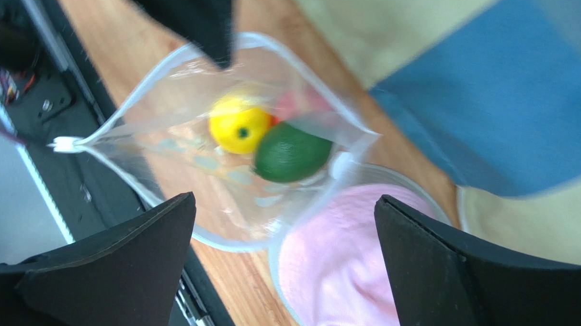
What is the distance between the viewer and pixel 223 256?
0.437 m

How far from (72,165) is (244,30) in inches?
12.62

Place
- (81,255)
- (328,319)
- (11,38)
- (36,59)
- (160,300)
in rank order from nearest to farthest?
(81,255), (160,300), (328,319), (11,38), (36,59)

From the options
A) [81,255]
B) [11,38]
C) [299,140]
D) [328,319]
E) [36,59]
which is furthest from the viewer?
[36,59]

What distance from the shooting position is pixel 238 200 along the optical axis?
0.433m

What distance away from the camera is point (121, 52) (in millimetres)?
439

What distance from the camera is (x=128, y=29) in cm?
43.7

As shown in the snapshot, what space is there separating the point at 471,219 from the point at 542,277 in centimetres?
36.1

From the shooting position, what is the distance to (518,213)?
0.299 m

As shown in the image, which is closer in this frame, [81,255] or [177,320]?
[81,255]

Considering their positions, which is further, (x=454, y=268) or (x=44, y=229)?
(x=44, y=229)

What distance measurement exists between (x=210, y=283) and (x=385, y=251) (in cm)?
37.5

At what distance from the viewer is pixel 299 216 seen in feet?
1.165

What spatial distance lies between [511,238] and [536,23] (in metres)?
0.209

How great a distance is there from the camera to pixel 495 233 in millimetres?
339

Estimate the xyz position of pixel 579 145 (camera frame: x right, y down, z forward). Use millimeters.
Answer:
(238, -14, 257)

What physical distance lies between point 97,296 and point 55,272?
0.017 meters

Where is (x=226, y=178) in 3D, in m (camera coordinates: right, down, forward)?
(-0.090, 0.021, 0.433)

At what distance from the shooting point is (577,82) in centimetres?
25.1

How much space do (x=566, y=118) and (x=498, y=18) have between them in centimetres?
9.9

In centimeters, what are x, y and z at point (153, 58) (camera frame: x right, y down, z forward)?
(-19.6, -15.0, 43.6)

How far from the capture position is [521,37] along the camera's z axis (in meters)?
0.255
